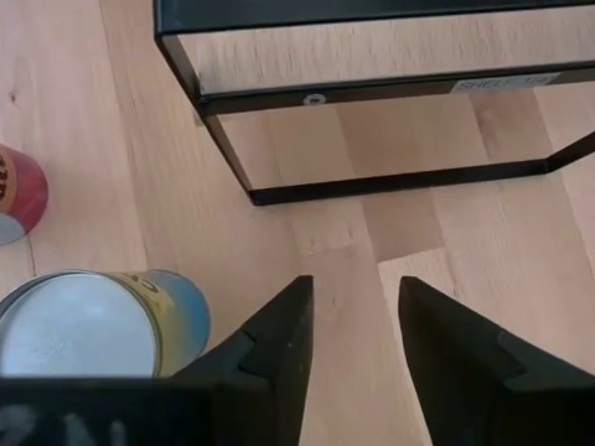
Weighing the spot at pixel [419, 138] against the silver-topped can near [89, 325] for camera distance, the nearer is the silver-topped can near [89, 325].
Weighing the spot at pixel [51, 209] against the spot at pixel [427, 383] for camera distance, the nearer is the spot at pixel [427, 383].
Weighing the spot at pixel [255, 63] against the spot at pixel [206, 212] for camera distance, the nearer is the spot at pixel [255, 63].
Weighing the spot at pixel [120, 202] against the spot at pixel [140, 290] for camera distance, the nearer is the spot at pixel [140, 290].
Between the silver-topped can near [89, 325] and the spot at pixel [206, 212], the distance is 11.6 cm.
